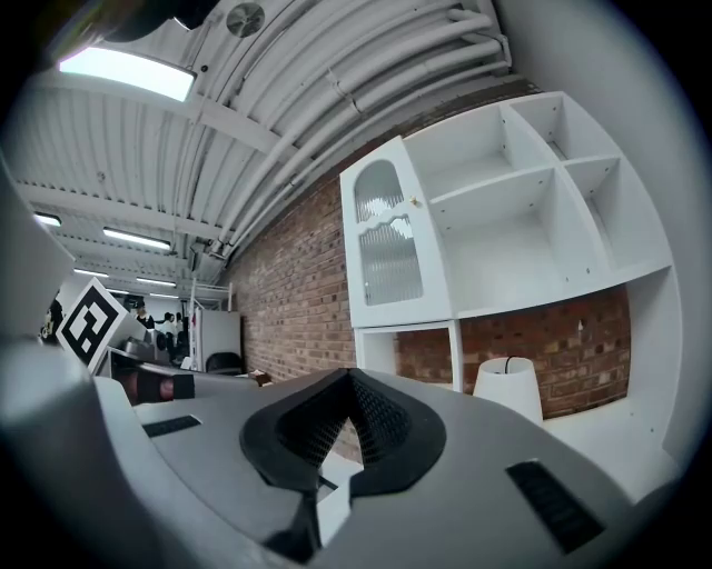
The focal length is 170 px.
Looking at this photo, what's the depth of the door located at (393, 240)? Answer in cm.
47.2 cm
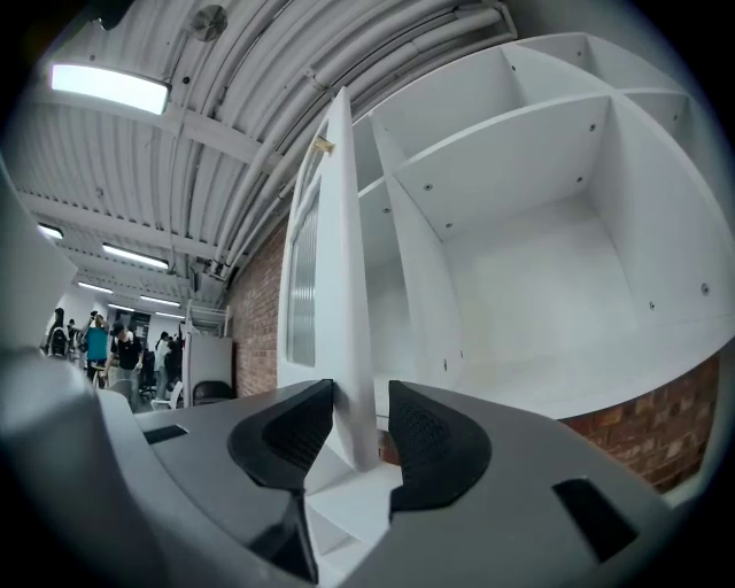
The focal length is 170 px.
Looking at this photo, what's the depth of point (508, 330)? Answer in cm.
27.5 cm
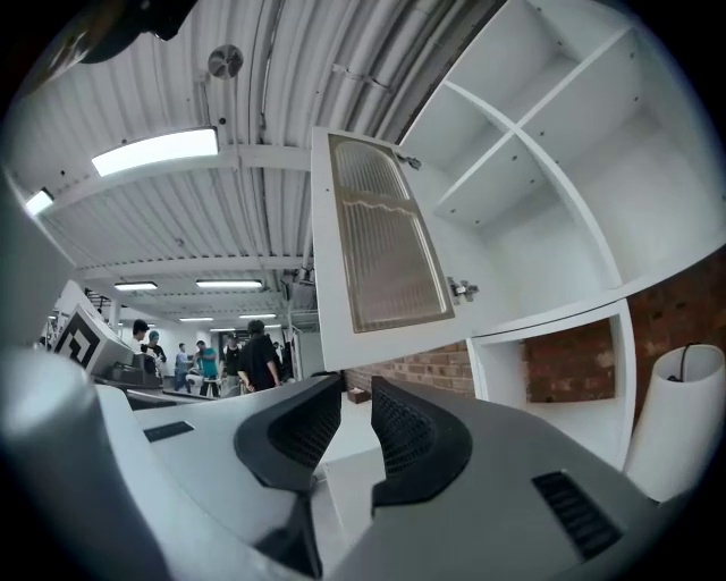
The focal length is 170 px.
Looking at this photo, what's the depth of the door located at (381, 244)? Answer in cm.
31.2 cm
